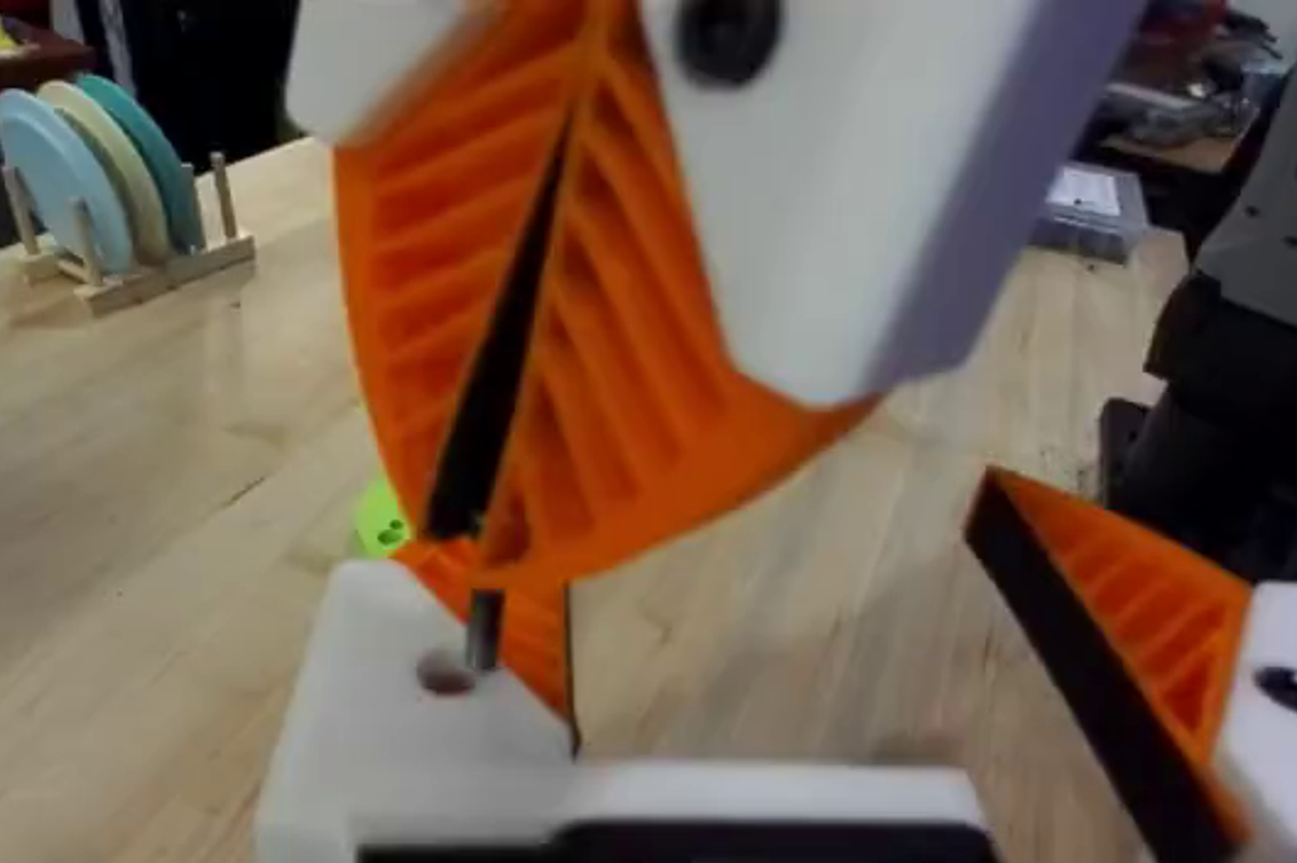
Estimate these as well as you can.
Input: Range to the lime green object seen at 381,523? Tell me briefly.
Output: It's roughly 15.4 in from the lens.
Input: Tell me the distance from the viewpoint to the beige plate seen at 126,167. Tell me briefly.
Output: It's about 20.9 in away.
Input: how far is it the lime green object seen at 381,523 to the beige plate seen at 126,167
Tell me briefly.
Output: Looks like 11.9 in.
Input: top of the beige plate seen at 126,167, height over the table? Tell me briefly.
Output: Its top is 4.6 in up.
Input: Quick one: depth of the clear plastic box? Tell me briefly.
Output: It's 30.2 in away.
